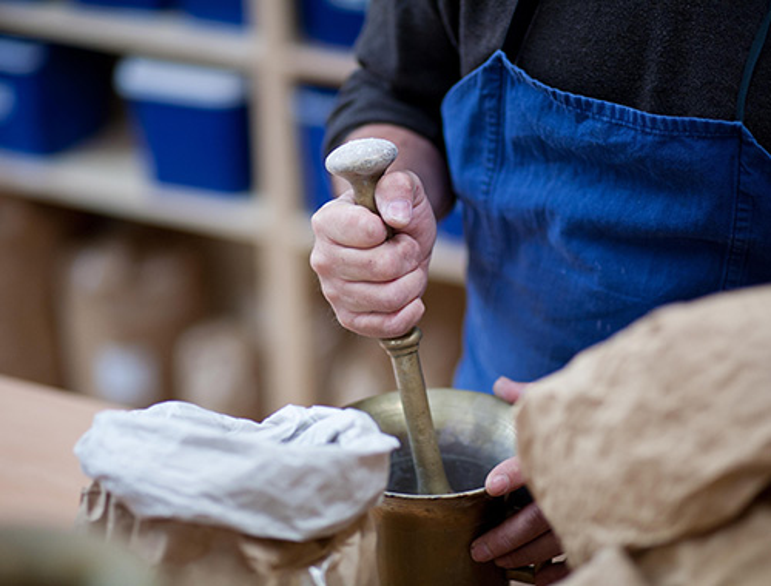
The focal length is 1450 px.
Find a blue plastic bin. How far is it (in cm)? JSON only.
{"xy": [190, 124], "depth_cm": 210.2}
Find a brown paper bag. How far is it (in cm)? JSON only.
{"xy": [128, 315], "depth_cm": 234.5}
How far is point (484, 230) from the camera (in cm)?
130.9
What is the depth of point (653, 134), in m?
1.138
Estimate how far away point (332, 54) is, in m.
1.988
